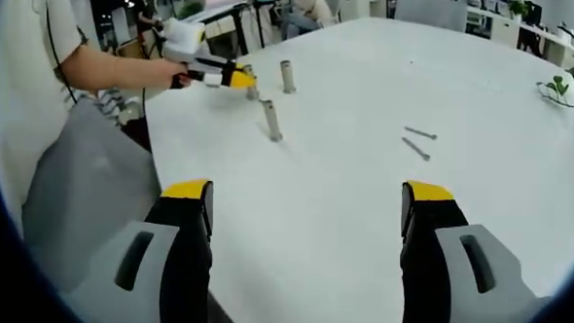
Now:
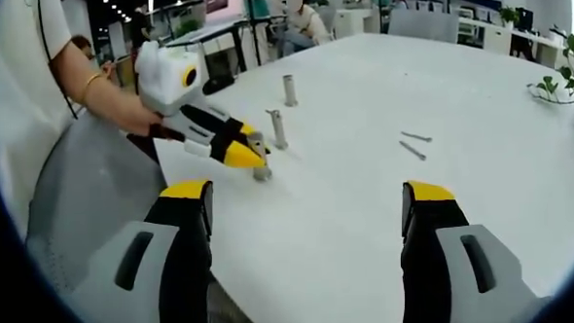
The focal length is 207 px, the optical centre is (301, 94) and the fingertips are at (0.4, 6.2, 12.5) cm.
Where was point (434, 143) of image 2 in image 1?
[439, 141]
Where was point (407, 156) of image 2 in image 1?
[410, 154]
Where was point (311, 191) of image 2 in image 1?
[306, 188]
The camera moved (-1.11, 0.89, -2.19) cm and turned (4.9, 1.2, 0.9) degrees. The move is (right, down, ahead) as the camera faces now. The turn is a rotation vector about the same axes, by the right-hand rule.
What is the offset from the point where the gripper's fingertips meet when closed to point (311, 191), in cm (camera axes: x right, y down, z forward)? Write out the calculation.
Same point in image 1: (306, 188)
Lens distortion: small
Corrected for the turn = (306, 188) rotated by (-4.9, -1.2, -0.9) degrees = (303, 210)
Shift in y = 210 - 191 = 19 px
Pixels from centre = 210 - 94 = 116 px
Depth = (focal length * move down - pixels from centre * move ahead) / shift = (207 * 0.89 - 116 * (-2.19)) / 19 = (184.23 - (-254.04)) / 19 = 438.27 / 19 = 23.1 cm
Right of the camera: about 1.3 cm
Down from the camera: about 11.8 cm
Offset = (right, down, depth) - fingertips = (1.3, 11.8, 23.1) - (0.4, 6.2, 12.5) = (0.9, 5.6, 10.6) cm
Between the fingers? no
